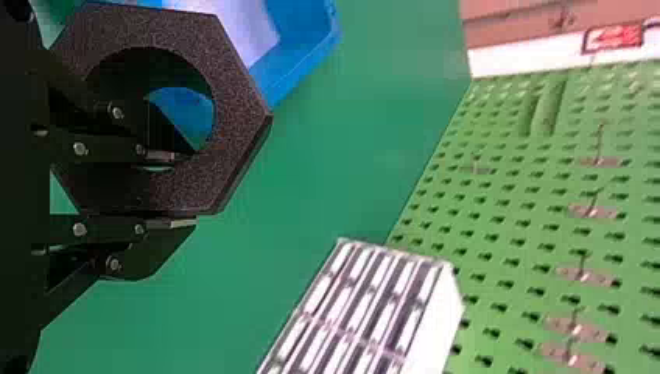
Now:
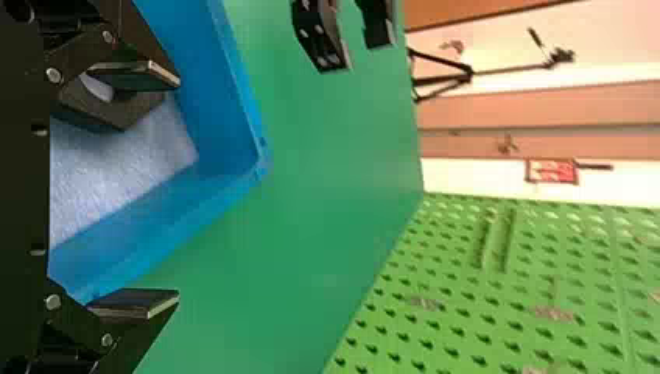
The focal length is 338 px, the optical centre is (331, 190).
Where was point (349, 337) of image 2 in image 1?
[411, 204]
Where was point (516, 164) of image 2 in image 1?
[573, 37]
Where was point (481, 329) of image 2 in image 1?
[531, 182]
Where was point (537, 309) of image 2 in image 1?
[585, 160]
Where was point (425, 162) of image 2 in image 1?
[474, 51]
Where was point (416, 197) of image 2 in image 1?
[463, 84]
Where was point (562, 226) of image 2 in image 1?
[616, 86]
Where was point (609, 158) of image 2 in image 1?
out of view
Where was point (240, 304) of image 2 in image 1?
[325, 164]
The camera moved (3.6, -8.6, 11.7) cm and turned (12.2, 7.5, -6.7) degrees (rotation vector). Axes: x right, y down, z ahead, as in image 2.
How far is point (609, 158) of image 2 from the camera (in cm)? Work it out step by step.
Match in image 1: out of view, so can't triangulate
Depth by eye ~ 125.8 cm
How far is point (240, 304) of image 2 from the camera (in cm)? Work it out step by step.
Match in image 1: (325, 164)
Lens distortion: small
With the camera's turn undone = (325, 164) rotated by (-12.2, -7.5, 6.7) degrees = (279, 233)
Shift in y = 233 - 304 = -71 px
Pixels from centre = 233 - 190 = 43 px
Depth = (focal length * move down - pixels from centre * move ahead) / shift = (338 * (-8.6) - 43 * 11.7) / (-71) = (-2906.8 - 503.1) / (-71) = -3409.9 / (-71) = 48.0 cm
